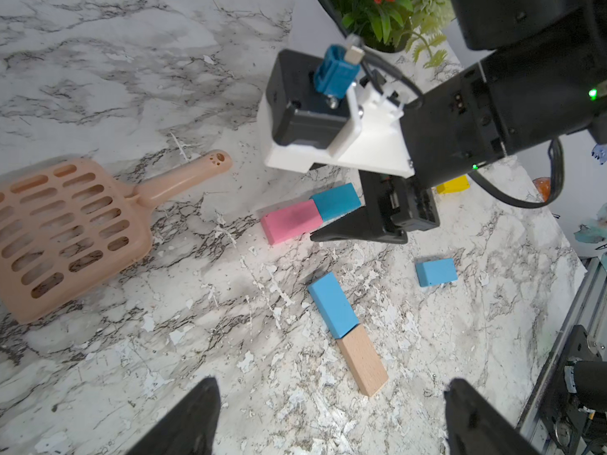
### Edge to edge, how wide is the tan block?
3.2 centimeters.

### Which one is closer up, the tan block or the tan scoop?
The tan scoop.

